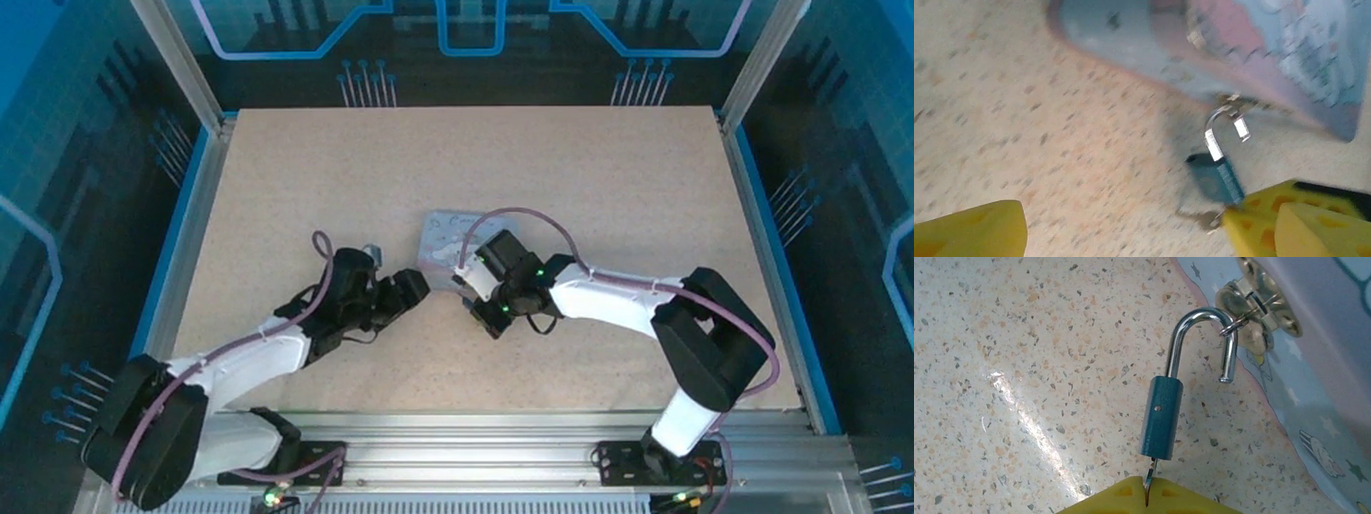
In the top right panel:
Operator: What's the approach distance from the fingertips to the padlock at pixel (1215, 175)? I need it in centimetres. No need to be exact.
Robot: 7
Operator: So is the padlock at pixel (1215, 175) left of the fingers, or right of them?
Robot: right
